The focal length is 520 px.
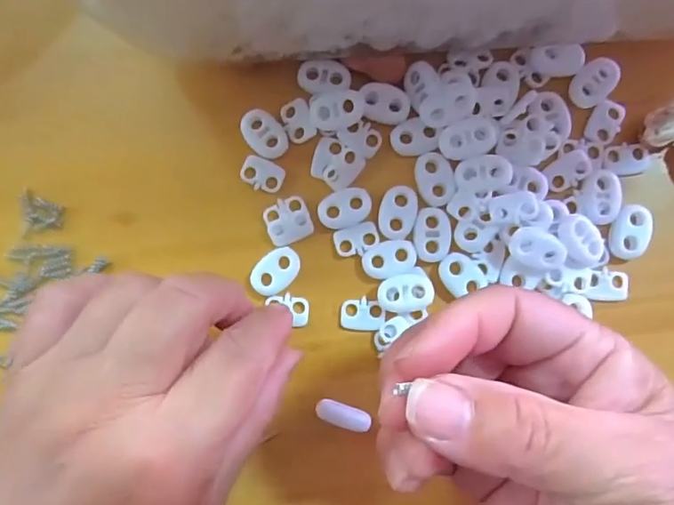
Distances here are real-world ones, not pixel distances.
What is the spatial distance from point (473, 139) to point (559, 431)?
121mm

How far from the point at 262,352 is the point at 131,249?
9.0 centimetres

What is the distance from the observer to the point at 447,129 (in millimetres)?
209

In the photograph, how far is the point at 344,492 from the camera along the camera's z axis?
0.22m

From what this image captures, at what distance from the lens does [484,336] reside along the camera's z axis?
5.74 inches

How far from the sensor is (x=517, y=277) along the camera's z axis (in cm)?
21.4

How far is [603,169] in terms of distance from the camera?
21.5 centimetres

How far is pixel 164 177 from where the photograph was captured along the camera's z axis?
0.753 ft

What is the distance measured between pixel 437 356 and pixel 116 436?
0.09 metres

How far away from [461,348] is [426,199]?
0.09m

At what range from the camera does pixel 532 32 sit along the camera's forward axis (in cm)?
21.7

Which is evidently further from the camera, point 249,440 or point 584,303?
point 584,303

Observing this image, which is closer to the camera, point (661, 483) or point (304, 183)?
point (661, 483)

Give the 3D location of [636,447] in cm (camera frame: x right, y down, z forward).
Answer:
(7.3, 4.8, 12.7)

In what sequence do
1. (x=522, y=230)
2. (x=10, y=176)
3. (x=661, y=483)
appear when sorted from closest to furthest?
1. (x=661, y=483)
2. (x=522, y=230)
3. (x=10, y=176)

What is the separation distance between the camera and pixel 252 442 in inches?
7.19

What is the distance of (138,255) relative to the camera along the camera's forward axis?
8.80 inches

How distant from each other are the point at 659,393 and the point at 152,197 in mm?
200

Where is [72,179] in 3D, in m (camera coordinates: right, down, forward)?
(-0.116, -0.032, 0.230)

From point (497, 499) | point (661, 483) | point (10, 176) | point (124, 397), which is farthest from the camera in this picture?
point (10, 176)

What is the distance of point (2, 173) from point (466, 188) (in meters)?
0.20

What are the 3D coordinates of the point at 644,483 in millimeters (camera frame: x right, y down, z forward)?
(71, 54, 121)

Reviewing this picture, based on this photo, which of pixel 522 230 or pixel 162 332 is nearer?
pixel 162 332
